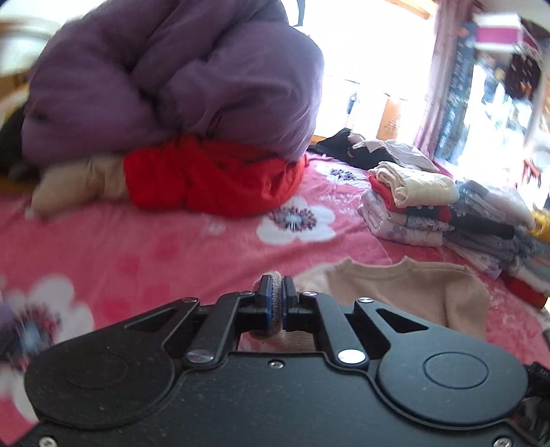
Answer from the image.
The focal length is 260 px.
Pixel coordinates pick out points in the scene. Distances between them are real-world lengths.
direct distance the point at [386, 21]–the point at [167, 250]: 368.6 centimetres
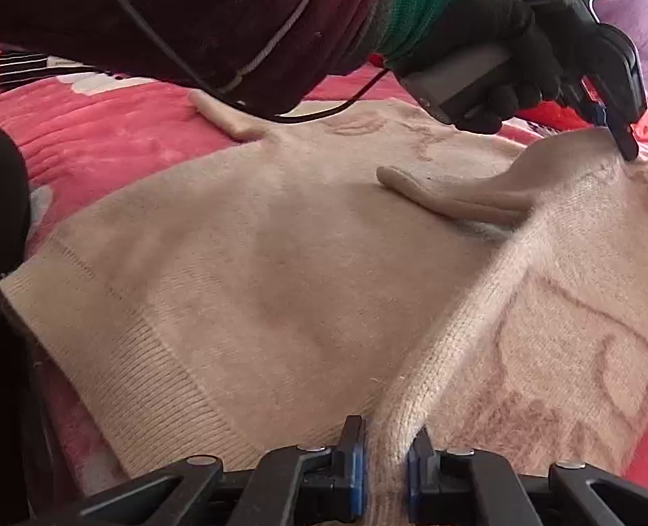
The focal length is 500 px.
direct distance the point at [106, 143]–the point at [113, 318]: 23.0 centimetres
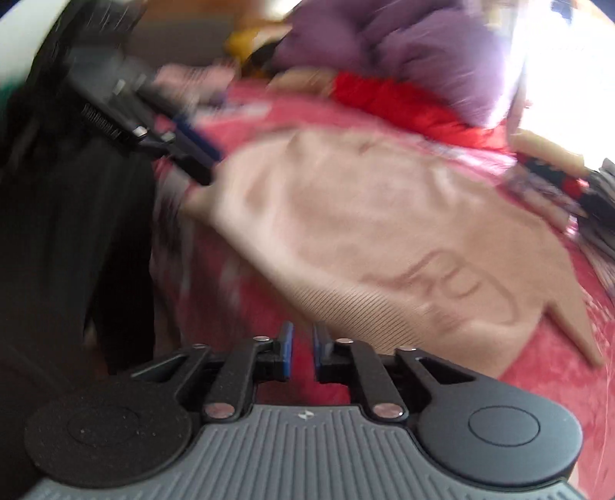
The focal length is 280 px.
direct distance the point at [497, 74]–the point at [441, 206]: 60.2 centimetres
